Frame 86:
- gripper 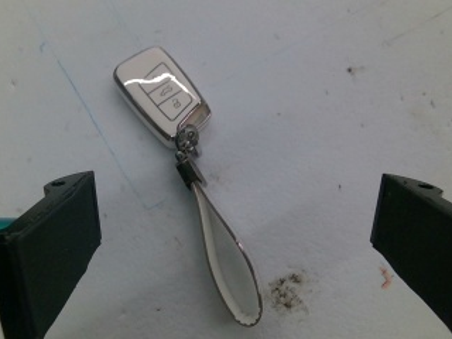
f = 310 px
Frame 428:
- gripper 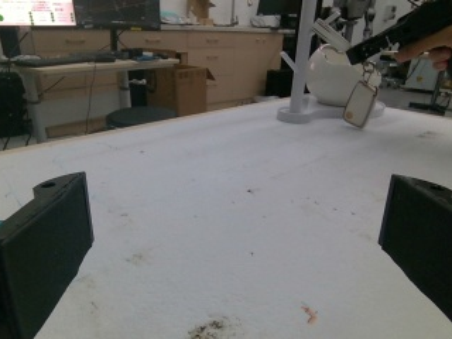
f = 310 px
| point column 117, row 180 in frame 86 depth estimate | 0.18 meters |
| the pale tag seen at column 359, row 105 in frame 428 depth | 0.50 meters |
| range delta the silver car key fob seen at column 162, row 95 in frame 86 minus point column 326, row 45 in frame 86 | -0.05 meters |
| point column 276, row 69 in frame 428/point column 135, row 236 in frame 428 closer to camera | point column 135, row 236 in frame 428 |
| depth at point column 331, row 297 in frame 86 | 0.17 meters |
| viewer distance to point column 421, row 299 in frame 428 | 0.18 meters |
